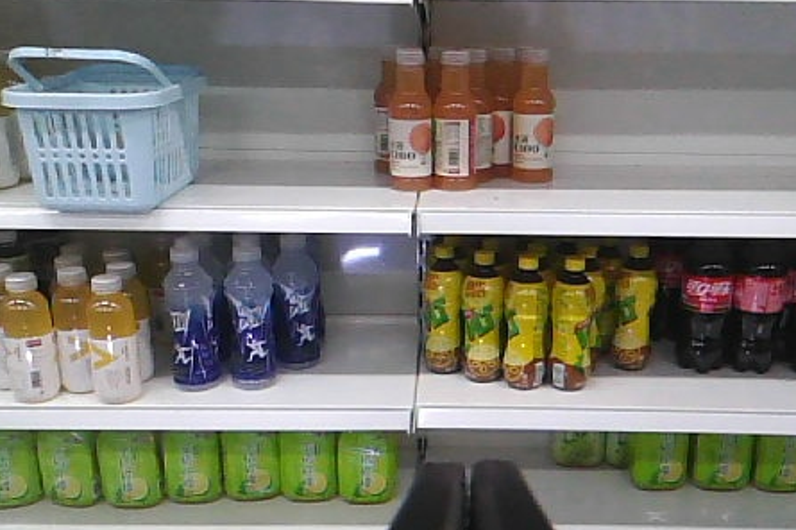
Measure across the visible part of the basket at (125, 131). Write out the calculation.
Physical size: about 21.9 cm
Opposite edges: (19, 127), (199, 135)
Apparent size = sqrt((199 - 19)^2 + (135 - 127)^2) = 180 px
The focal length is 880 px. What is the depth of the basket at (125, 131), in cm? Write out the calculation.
Depth = focal length * physical size / apparent size = 880 * 21.9 / 180 = 107.1 cm
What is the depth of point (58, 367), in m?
1.32
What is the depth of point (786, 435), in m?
1.21
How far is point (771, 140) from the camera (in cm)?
137.8
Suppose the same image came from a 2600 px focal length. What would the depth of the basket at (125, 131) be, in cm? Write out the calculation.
Depth = focal length * physical size / apparent size = 2600 * 21.9 / 180 = 316.3 cm
